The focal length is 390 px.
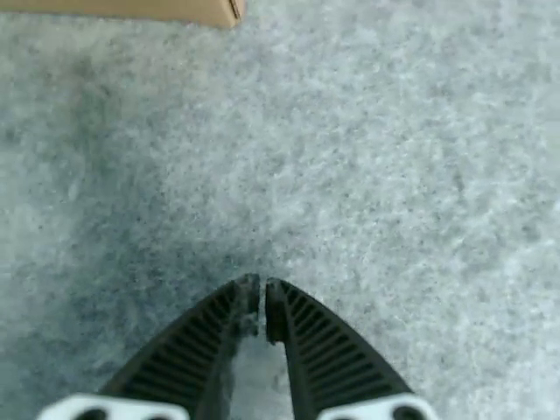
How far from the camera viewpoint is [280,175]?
0.14 metres

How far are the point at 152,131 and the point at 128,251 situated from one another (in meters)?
0.04

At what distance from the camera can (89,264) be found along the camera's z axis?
143 mm

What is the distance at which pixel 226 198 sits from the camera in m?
0.14

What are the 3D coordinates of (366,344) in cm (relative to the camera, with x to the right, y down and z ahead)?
(1.8, 3.2, 9.3)

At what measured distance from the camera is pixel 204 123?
5.77 inches

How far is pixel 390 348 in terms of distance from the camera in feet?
0.43

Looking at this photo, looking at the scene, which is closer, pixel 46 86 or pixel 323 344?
pixel 323 344

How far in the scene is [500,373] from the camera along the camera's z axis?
126 millimetres

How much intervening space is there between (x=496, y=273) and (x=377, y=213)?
0.141 feet

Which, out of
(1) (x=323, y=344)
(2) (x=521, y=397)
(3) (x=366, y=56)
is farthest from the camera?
(3) (x=366, y=56)

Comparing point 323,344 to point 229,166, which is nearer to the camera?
point 323,344

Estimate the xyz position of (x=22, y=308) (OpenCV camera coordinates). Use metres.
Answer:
(-0.097, 0.036, 0.143)

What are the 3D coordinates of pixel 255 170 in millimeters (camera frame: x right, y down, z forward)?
(-12, -15, 142)

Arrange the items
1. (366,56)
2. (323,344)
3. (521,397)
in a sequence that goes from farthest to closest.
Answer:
1. (366,56)
2. (521,397)
3. (323,344)

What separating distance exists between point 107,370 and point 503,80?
0.563 feet

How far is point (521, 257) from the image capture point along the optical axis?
130 mm

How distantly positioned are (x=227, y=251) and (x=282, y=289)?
3.3 cm

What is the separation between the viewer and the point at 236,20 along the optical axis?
15.0 centimetres

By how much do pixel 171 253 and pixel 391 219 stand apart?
0.08 m

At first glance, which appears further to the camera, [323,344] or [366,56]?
[366,56]

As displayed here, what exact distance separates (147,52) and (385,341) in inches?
5.40

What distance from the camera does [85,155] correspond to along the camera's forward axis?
150 millimetres
